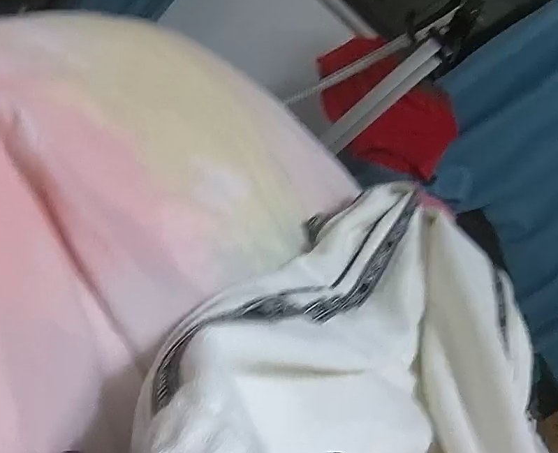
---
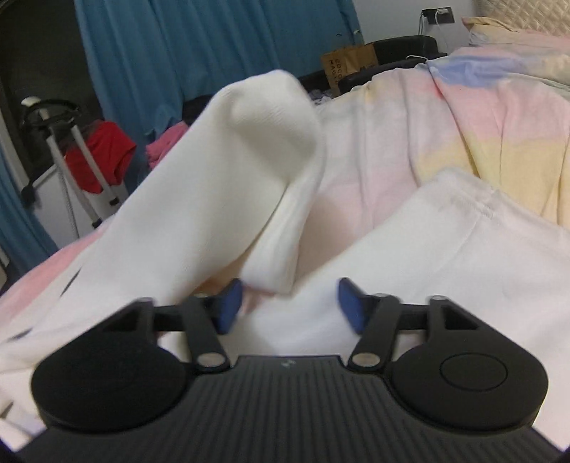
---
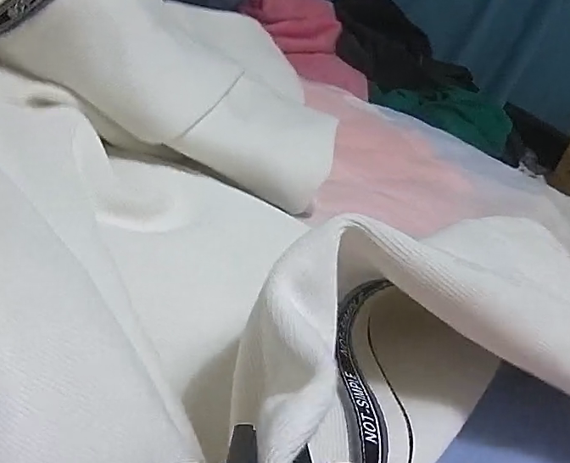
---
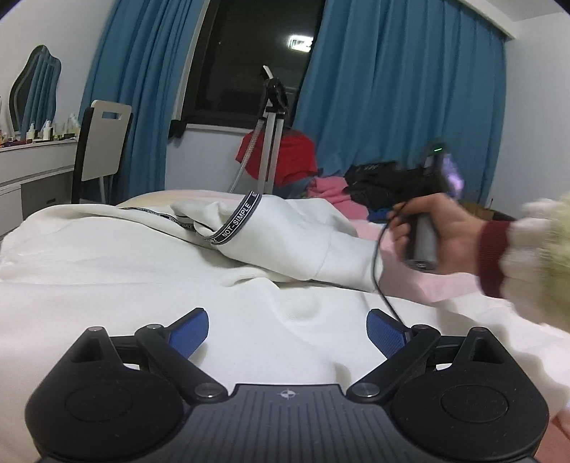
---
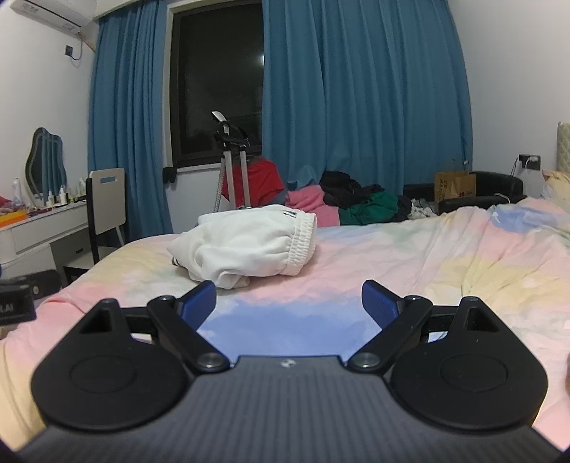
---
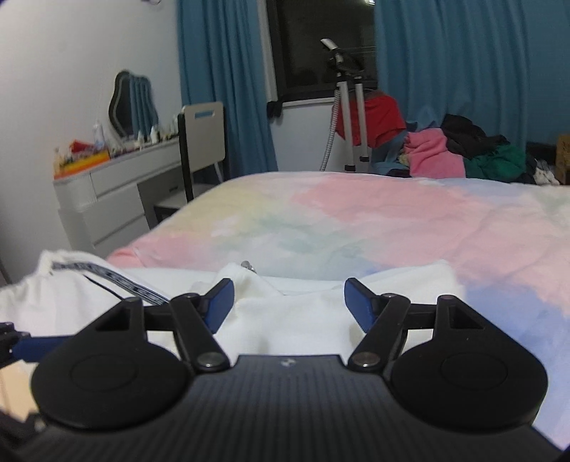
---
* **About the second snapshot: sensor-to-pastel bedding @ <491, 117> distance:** 0.8 feet.
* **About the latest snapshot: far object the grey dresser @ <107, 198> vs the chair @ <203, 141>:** The chair.
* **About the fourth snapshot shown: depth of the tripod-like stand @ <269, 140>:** 3.7 feet.
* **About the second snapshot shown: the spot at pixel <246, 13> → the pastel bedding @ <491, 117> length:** 4.8 feet.
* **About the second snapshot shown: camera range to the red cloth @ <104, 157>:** 3.0 feet.
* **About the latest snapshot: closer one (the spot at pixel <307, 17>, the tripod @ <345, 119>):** The tripod @ <345, 119>.
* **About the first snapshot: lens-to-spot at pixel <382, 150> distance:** 4.6 feet.
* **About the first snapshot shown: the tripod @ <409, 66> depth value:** 3.7 feet.
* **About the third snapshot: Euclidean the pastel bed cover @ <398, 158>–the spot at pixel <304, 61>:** 2.8 feet.
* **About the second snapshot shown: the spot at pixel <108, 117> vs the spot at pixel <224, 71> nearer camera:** The spot at pixel <108, 117>.
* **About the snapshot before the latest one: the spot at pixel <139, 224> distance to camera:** 6.1 feet.
